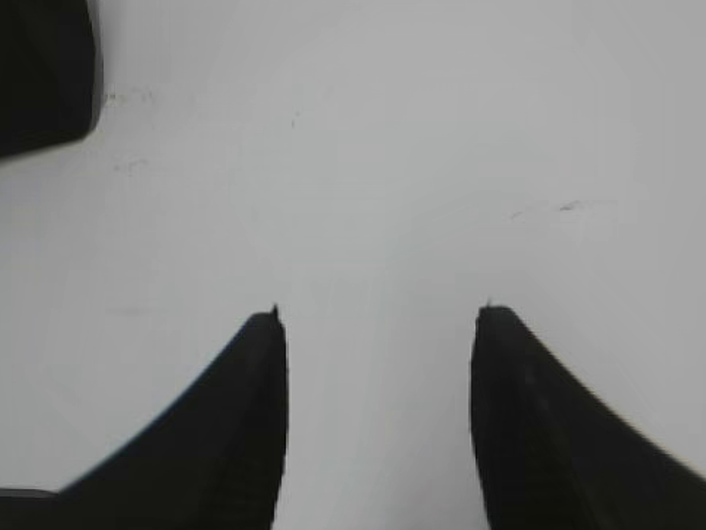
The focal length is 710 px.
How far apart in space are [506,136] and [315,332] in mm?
155

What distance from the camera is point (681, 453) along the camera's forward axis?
1.012 feet

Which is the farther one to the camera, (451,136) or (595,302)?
(451,136)

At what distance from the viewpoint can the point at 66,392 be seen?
0.348 meters

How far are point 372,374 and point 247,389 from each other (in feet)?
0.814

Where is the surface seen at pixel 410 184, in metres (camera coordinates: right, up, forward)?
(0.031, 0.044, 0.387)

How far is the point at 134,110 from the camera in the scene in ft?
1.417

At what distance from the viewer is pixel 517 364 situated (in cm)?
9.8

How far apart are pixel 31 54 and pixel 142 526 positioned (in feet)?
1.196

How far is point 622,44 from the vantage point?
1.387ft

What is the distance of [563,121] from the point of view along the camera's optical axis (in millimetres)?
399

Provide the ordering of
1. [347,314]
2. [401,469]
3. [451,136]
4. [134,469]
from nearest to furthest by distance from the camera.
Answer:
[134,469]
[401,469]
[347,314]
[451,136]

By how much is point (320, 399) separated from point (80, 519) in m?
0.269

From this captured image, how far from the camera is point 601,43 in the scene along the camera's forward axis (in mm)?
425

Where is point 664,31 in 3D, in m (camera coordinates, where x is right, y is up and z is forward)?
(0.191, 0.143, 0.425)

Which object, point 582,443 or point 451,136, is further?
point 451,136

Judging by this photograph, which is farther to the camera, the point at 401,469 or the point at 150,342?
the point at 150,342

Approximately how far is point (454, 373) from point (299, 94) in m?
0.195

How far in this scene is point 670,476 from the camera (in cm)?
7.4

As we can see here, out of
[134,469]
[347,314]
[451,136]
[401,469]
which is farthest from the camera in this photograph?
[451,136]

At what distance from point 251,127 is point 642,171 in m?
0.221

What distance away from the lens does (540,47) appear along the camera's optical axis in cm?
42.7

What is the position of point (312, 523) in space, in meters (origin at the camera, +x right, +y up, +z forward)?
(-0.016, -0.108, 0.310)
